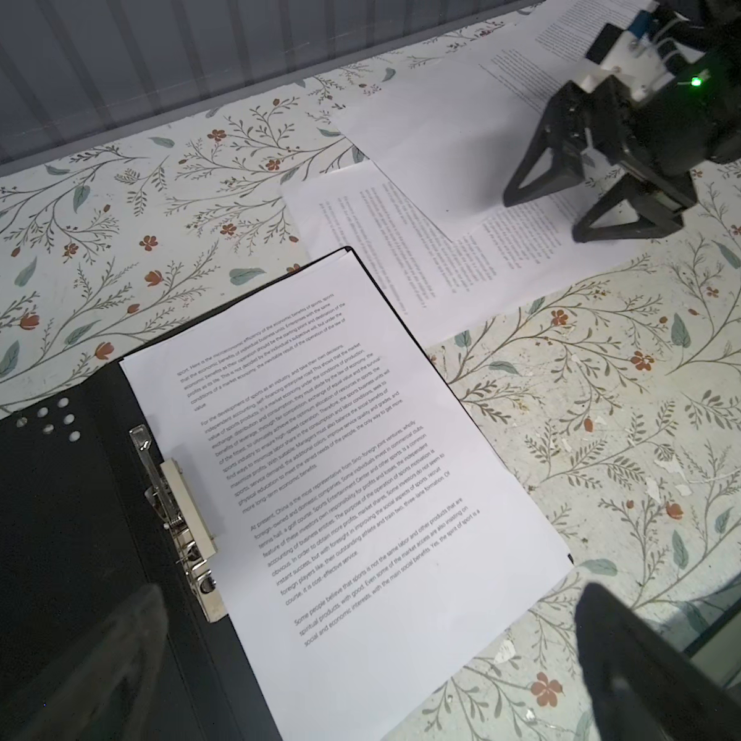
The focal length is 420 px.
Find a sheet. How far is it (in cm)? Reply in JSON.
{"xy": [382, 533], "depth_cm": 29.4}
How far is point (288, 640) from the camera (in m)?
0.267
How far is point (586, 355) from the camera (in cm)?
35.9
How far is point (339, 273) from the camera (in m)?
0.380
